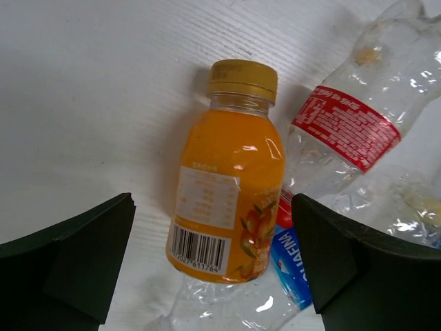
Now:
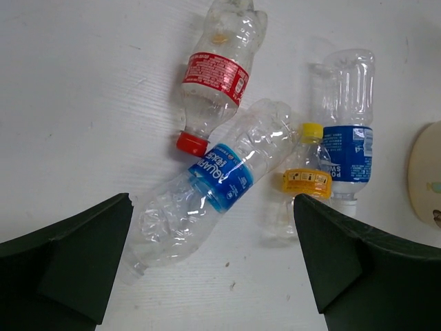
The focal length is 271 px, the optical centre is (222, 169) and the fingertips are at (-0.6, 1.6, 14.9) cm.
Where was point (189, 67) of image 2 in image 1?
[315, 105]
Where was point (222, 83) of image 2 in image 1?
[364, 155]
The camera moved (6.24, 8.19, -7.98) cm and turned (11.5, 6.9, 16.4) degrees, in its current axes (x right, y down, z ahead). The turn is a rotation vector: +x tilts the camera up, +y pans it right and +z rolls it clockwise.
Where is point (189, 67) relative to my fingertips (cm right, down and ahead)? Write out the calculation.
Match in image 1: (315, 105)
Lens distortion: small
Corrected for the turn = (315, 105) rotated by (-11.5, -6.9, -16.4) degrees = (265, 143)
Shift in x = 265 - 189 = 76 px
Pixels from centre = 265 - 222 = 43 px
Depth = (focal length * move right - pixels from centre * move ahead) / shift = (271 * 6.24 - 43 * (-7.98)) / 76 = (1691.04 - (-343.14)) / 76 = 2034.18 / 76 = 26.8 cm
Right of the camera = (x - centre x) * depth / focal length = (189 - 222) * 26.8 / 271 = -3.3 cm
Down from the camera = (y - centre y) * depth / focal length = (67 - 169) * 26.8 / 271 = -10.1 cm
Offset = (right, down, depth) - fingertips = (-3.3, -10.1, 26.8) - (-0.6, 1.6, 14.9) = (-2.7, -11.7, 11.9) cm
Is that point where the fingertips would close? no
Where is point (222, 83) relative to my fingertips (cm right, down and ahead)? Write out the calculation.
Match in image 1: (364, 155)
Lens distortion: small
Corrected for the turn = (364, 155) rotated by (-11.5, -6.9, -16.4) degrees = (323, 175)
Shift in x = 323 - 222 = 101 px
Pixels from centre = 323 - 222 = 101 px
Depth = (focal length * move right - pixels from centre * move ahead) / shift = (271 * 6.24 - 101 * (-7.98)) / 101 = (1691.04 - (-805.98)) / 101 = 2497.02 / 101 = 24.7 cm
Right of the camera = (x - centre x) * depth / focal length = (222 - 222) * 24.7 / 271 = 0.0 cm
Down from the camera = (y - centre y) * depth / focal length = (83 - 169) * 24.7 / 271 = -7.8 cm
Offset = (right, down, depth) - fingertips = (0.0, -7.8, 24.7) - (-0.6, 1.6, 14.9) = (0.6, -9.4, 9.8) cm
Is that point where the fingertips would close? no
